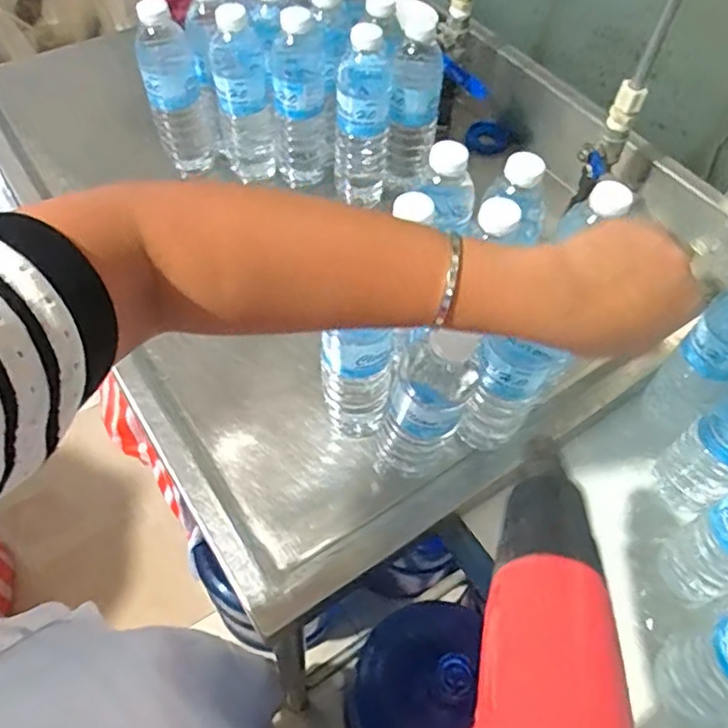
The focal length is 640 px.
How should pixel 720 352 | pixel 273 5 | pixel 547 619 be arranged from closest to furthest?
1. pixel 547 619
2. pixel 720 352
3. pixel 273 5

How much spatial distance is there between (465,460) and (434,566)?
610 millimetres

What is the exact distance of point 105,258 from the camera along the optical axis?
0.903ft

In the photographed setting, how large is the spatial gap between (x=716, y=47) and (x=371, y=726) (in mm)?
1003

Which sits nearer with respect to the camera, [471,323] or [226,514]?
[471,323]

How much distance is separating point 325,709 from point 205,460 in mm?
896

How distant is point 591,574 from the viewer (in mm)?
354

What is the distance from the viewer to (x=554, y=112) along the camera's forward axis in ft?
2.707

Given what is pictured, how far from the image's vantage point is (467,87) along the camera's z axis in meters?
0.731

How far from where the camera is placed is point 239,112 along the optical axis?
72.9 cm

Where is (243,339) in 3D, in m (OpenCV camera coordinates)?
(-0.124, -0.025, 0.657)

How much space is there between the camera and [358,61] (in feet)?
2.194

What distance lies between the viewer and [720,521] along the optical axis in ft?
1.648

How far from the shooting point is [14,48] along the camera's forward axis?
1140 millimetres

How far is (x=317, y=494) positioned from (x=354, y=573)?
0.084 metres

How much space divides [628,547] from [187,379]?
1.473 feet

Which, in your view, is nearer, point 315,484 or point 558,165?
point 315,484

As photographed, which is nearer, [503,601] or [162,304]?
[162,304]

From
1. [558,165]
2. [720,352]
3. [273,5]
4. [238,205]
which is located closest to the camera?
[238,205]

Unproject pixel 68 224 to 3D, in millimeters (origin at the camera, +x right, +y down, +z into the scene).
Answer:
(-128, -60, 274)

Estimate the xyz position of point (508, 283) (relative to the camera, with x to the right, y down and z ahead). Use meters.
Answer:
(0.073, -0.040, 0.324)

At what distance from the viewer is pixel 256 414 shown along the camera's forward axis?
24.56 inches
